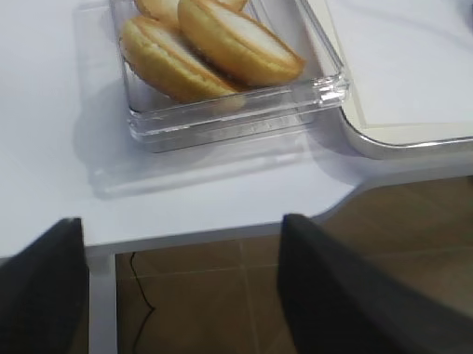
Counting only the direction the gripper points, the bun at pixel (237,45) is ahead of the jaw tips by 7.0 in.
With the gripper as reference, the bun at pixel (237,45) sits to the right.
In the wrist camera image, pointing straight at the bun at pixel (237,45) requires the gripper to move up.
